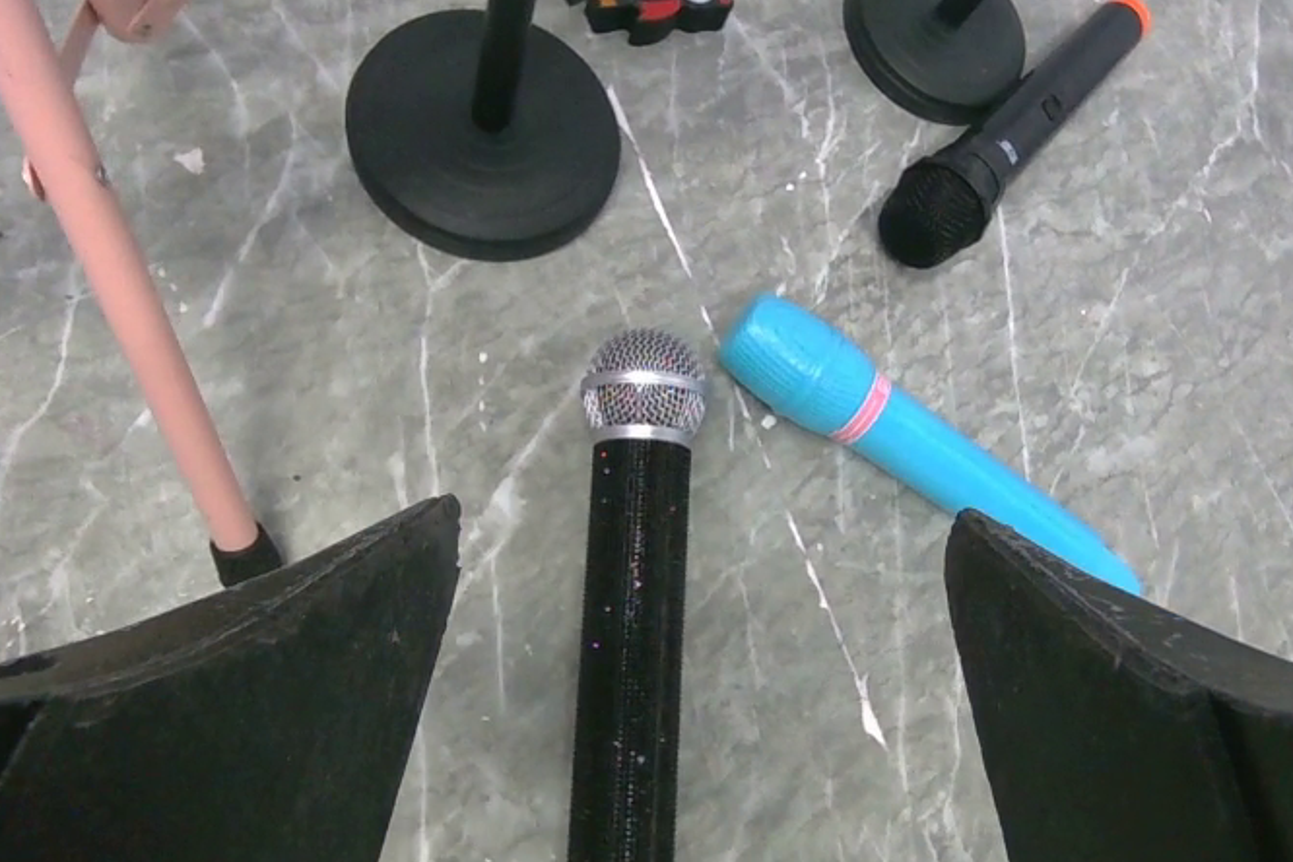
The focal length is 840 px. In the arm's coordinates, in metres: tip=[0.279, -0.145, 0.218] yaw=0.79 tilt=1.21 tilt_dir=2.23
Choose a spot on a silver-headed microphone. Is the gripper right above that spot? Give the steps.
Silver-headed microphone: pixel (647, 377)
Spot straight below the gripper: (550, 604)
Offset right in the picture ≈ 0.024 m
Offset up in the picture ≈ 0.081 m
Picture right, in the arm's axes = (cos(yaw), sin(yaw)) = (cos(0.79), sin(0.79)) = (0.704, 0.710)
Picture up, in the arm's axes = (-sin(yaw), cos(yaw)) = (-0.710, 0.704)
Move = offset right · picture right + offset up · picture up = 0.024 · (0.704, 0.710) + 0.081 · (-0.710, 0.704) = (-0.041, 0.074) m
New position = tip + move = (0.279, -0.145) + (-0.041, 0.074) = (0.238, -0.071) m
Distance to move = √((-0.041)² + 0.074²) = 0.085 m
Lined up (within 0.02 m)? 0.085 ≥ 0.02, so no
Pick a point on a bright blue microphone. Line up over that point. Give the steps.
Bright blue microphone: pixel (789, 356)
Spot straight below the gripper: (550, 604)
Offset right in the picture ≈ 0.084 m
Offset up in the picture ≈ 0.100 m
Picture right, in the arm's axes = (cos(yaw), sin(yaw)) = (cos(0.79), sin(0.79)) = (0.704, 0.710)
Picture up, in the arm's axes = (-sin(yaw), cos(yaw)) = (-0.710, 0.704)
Move = offset right · picture right + offset up · picture up = 0.084 · (0.704, 0.710) + 0.100 · (-0.710, 0.704) = (-0.012, 0.130) m
New position = tip + move = (0.279, -0.145) + (-0.012, 0.130) = (0.267, -0.015) m
Distance to move = √((-0.012)² + 0.130²) = 0.131 m
Already lined up (within 0.02 m)? 0.131 ≥ 0.02, so no
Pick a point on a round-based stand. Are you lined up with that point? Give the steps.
Round-based stand: pixel (492, 197)
Spot straight below the gripper: (550, 604)
Offset right in the picture ≈ -0.040 m
Offset up in the picture ≈ 0.164 m
Picture right, in the arm's axes = (cos(yaw), sin(yaw)) = (cos(0.79), sin(0.79)) = (0.704, 0.710)
Picture up, in the arm's axes = (-sin(yaw), cos(yaw)) = (-0.710, 0.704)
Move = offset right · picture right + offset up · picture up = -0.040 · (0.704, 0.710) + 0.164 · (-0.710, 0.704) = (-0.145, 0.087) m
New position = tip + move = (0.279, -0.145) + (-0.145, 0.087) = (0.134, -0.058) m
Distance to move = √((-0.145)² + 0.087²) = 0.169 m
Lined up (within 0.02 m)? 0.169 ≥ 0.02, so no
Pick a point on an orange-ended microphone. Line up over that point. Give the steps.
Orange-ended microphone: pixel (950, 187)
Spot straight below the gripper: (550, 604)
Offset right in the picture ≈ 0.162 m
Offset up in the picture ≈ 0.192 m
Picture right, in the arm's axes = (cos(yaw), sin(yaw)) = (cos(0.79), sin(0.79)) = (0.704, 0.710)
Picture up, in the arm's axes = (-sin(yaw), cos(yaw)) = (-0.710, 0.704)
Move = offset right · picture right + offset up · picture up = 0.162 · (0.704, 0.710) + 0.192 · (-0.710, 0.704) = (-0.022, 0.250) m
New position = tip + move = (0.279, -0.145) + (-0.022, 0.250) = (0.257, 0.105) m
Distance to move = √((-0.022)² + 0.250²) = 0.251 m
Already lined up (within 0.02 m)? 0.251 ≥ 0.02, so no
